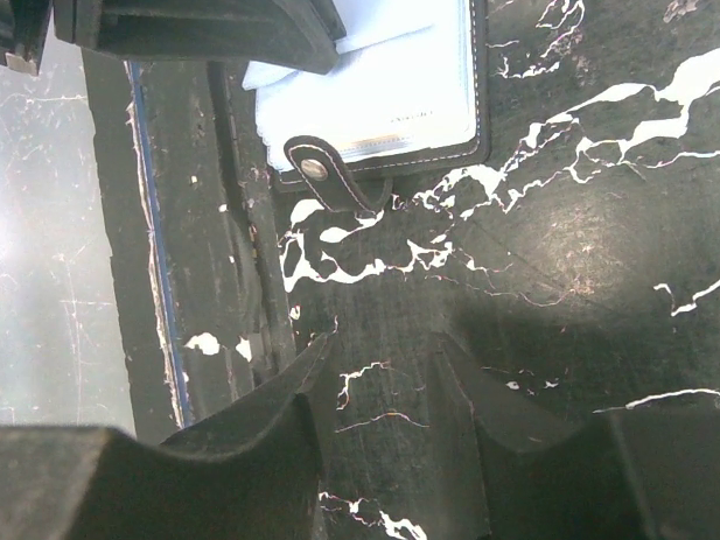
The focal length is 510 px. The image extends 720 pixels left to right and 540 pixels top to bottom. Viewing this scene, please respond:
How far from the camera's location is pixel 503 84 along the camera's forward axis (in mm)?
169

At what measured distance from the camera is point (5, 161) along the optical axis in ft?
1.455

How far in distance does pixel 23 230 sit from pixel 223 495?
45.5 centimetres

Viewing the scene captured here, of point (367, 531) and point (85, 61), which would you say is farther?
point (85, 61)

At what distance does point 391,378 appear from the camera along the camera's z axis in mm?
204

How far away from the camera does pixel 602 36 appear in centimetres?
14.9

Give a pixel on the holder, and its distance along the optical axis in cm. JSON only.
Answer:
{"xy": [389, 98], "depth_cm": 18.3}

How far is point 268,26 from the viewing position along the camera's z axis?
0.167 m

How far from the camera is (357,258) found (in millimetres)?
211

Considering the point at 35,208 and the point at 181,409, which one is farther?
the point at 35,208

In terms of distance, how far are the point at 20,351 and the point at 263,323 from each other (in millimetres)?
309

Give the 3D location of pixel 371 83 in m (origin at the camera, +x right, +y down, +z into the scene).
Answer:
(0.005, -0.069, 0.188)

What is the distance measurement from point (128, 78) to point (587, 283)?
28.9 cm

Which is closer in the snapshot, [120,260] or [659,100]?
[659,100]

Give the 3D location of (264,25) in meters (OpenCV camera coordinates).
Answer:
(-0.031, -0.079, 0.166)

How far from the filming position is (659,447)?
0.109 ft

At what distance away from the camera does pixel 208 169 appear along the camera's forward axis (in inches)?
10.90
